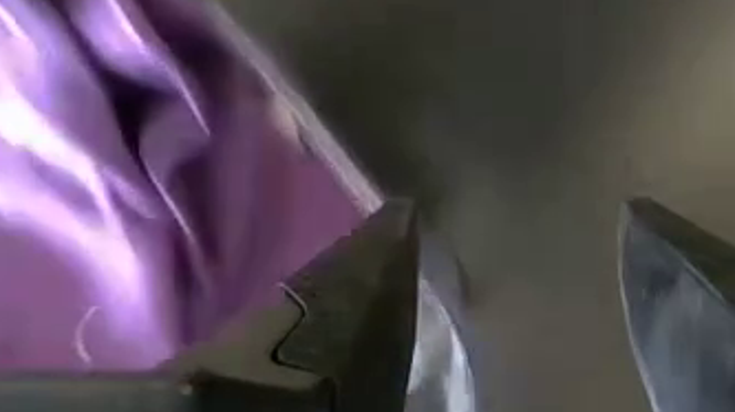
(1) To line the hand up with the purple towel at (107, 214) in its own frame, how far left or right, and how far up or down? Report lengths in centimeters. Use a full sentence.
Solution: Aligning the claw with the purple towel at (107, 214) in the end effector's frame takes 10cm to the left and 3cm down.
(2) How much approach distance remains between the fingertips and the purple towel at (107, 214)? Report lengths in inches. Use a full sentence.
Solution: The forward offset of the purple towel at (107, 214) from the gripper's fingertips along the tool axis is 3in.
